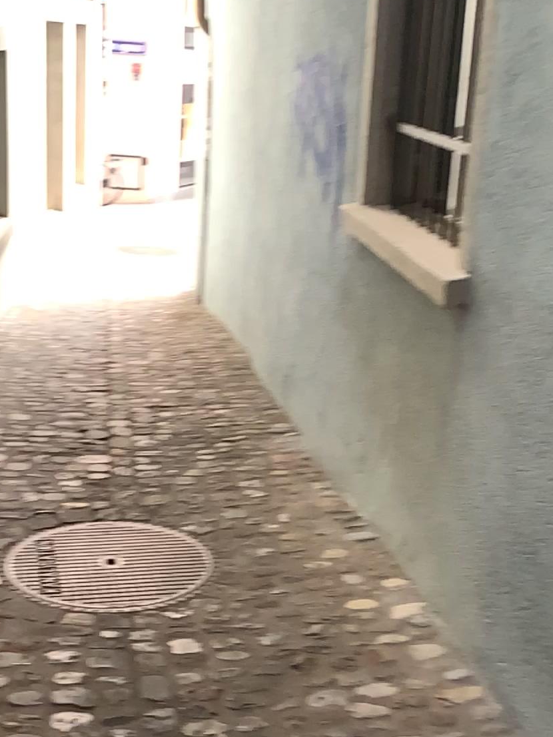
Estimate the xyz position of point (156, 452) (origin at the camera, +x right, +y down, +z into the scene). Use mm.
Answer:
(-524, 368, 4686)

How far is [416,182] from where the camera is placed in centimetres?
397

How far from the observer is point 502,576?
2732 millimetres

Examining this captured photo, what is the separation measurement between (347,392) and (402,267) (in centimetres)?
110

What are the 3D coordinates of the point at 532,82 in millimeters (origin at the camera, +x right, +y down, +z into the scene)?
(629, -703, 2604)

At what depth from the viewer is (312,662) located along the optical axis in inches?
116

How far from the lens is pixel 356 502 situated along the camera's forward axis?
4.07 m

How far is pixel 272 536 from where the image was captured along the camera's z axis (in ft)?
12.5

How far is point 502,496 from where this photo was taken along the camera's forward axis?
2770mm

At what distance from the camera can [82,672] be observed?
2851 millimetres

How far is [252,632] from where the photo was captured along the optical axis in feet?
10.2

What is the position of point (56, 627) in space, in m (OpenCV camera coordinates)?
(-0.63, 0.74, 3.08)

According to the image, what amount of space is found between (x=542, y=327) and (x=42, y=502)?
221 centimetres

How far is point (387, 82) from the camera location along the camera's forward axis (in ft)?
13.5
